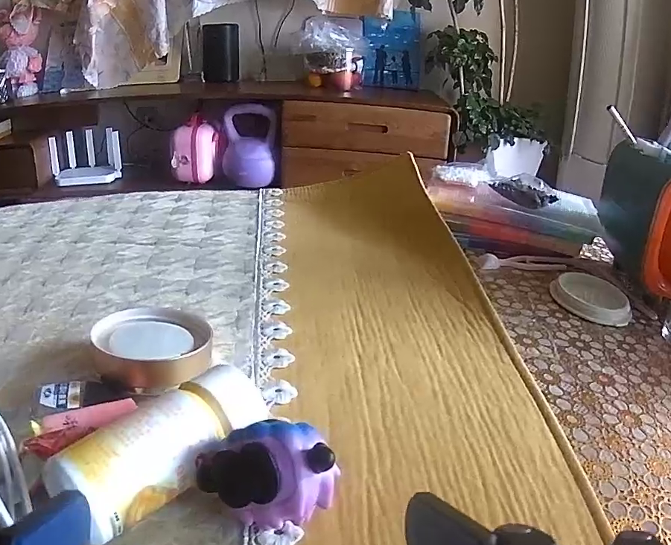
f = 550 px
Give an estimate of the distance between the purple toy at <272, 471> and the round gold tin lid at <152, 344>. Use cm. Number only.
15.0

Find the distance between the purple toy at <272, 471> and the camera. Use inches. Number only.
8.0

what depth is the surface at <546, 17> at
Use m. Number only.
1.578

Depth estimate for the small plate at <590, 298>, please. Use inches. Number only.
18.4

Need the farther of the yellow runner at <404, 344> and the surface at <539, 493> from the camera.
yellow runner at <404, 344>

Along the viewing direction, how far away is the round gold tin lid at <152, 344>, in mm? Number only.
321

